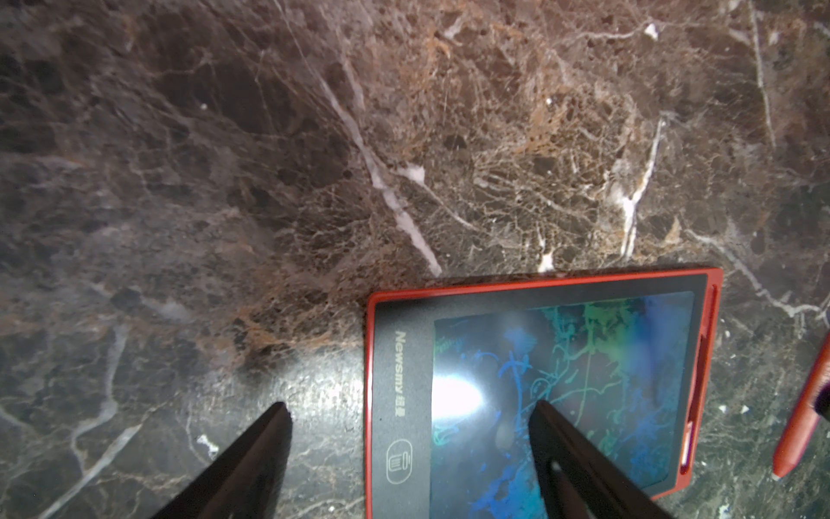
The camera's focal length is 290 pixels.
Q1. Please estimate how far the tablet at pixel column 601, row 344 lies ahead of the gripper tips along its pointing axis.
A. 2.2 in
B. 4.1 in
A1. A. 2.2 in

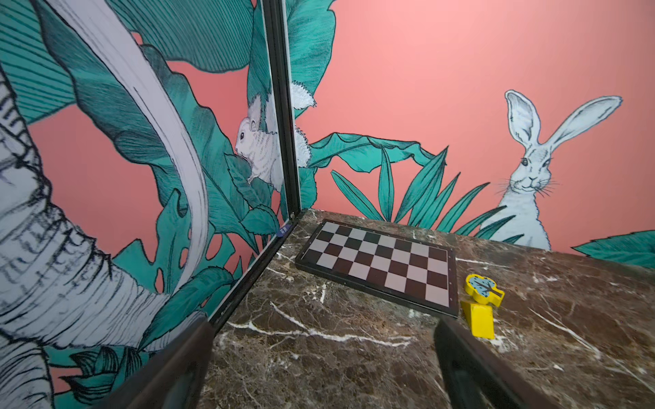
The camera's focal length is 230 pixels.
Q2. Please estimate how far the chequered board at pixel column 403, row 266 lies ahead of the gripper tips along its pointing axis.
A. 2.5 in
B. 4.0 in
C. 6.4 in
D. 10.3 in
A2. D. 10.3 in

